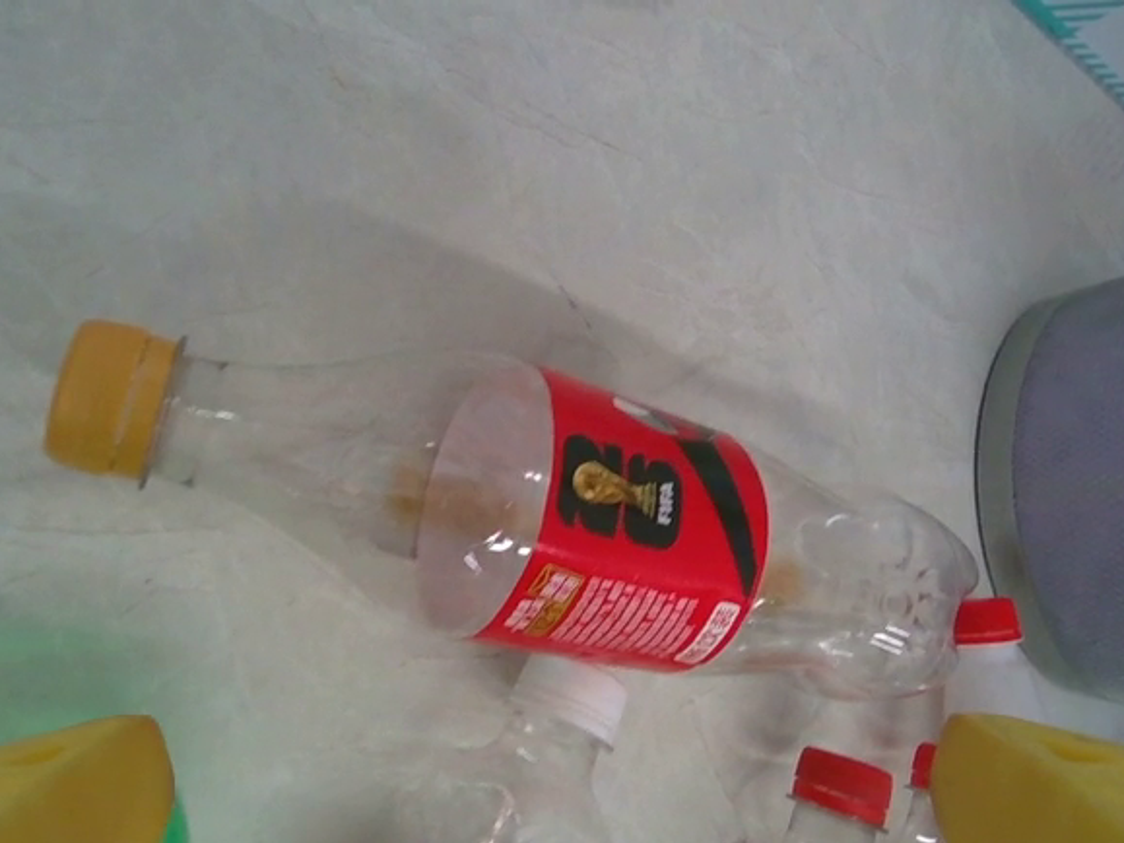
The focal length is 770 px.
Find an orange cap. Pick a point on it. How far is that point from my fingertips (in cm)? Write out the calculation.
Where the fingertips would meet: pixel (550, 757), depth ≈ 9.3 cm
Orange cap: pixel (109, 397), depth ≈ 14.1 cm
Forward = object depth - fingertip depth = 14.1 - 9.3 = 4.8 cm
Right of the fingertips ≈ -8.2 cm
Down from the fingertips ≈ -4.8 cm
Distance = √(forward² + right² + down²) = √(4.8² + (-8.2)² + (-4.8)²) = 10.6 cm
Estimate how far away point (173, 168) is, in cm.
19.0
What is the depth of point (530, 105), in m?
0.244
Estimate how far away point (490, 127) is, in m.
0.236
